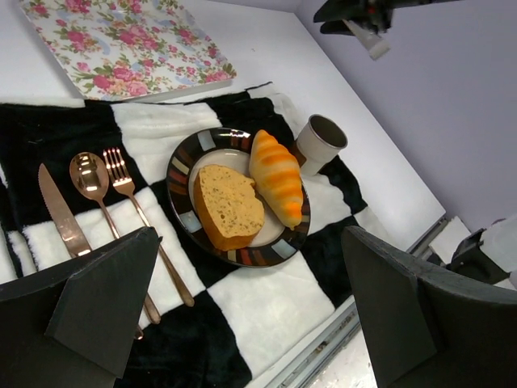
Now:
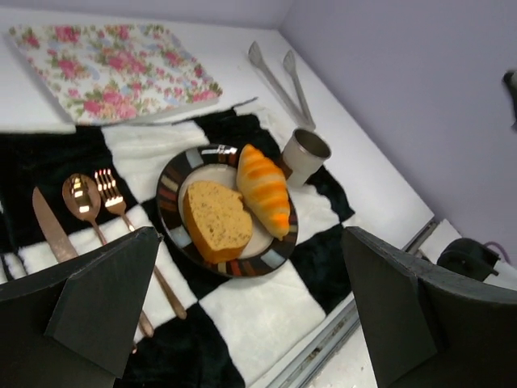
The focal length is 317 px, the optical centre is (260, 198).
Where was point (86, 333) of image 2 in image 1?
on the gripper
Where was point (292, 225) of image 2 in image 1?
[304, 215]
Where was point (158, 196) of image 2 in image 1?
[168, 178]
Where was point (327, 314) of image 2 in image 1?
[336, 307]
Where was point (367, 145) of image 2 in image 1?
[381, 136]
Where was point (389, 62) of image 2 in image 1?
[410, 51]
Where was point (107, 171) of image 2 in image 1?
[115, 150]
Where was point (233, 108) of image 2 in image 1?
[246, 91]
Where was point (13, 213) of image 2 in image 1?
[18, 189]
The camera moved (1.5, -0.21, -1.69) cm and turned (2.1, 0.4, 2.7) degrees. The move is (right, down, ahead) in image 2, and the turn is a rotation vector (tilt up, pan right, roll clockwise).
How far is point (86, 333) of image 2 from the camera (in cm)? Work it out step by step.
Same point in image 1: it moves with the camera, so can't triangulate
Depth ≈ 8.8 cm
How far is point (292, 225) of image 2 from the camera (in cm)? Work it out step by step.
Same point in image 1: (304, 215)
Lens distortion: small
Corrected for the turn = (304, 215) rotated by (-2.1, -0.4, -2.7) degrees = (303, 225)
Disparity in x = 303 − 292 = 11 px
Pixels from centre = 303 − 260 = 43 px
Depth = (focal length × move right − pixels from centre × move ahead) ÷ disparity = (317 × 1.5 − 43 × (-1.69)) ÷ 11 = (475.5 − (-72.67)) ÷ 11 = 548.17 ÷ 11 = 49.8 cm
